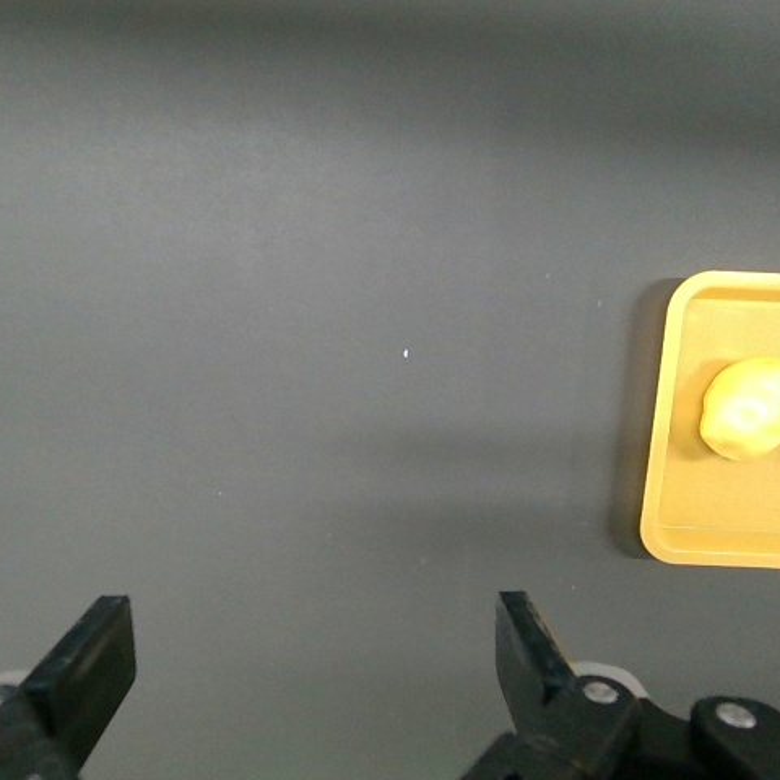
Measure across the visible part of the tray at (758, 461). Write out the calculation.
Physical span ≈ 26.8 cm
Edges: (754, 566), (767, 273)
Span in pixels = √((767 - 754)² + (566 - 273)²) = 293 px
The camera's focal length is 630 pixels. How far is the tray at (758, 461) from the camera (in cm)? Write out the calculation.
Depth = focal length · physical span / span in pixels = 630 · 26.8 / 293 = 57.6 cm
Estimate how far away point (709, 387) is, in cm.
56.7
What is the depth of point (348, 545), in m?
0.608
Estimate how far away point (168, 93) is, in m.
0.537
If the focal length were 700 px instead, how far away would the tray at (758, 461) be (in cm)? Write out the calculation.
Depth = focal length · physical span / span in pixels = 700 · 26.8 / 293 = 64.0 cm
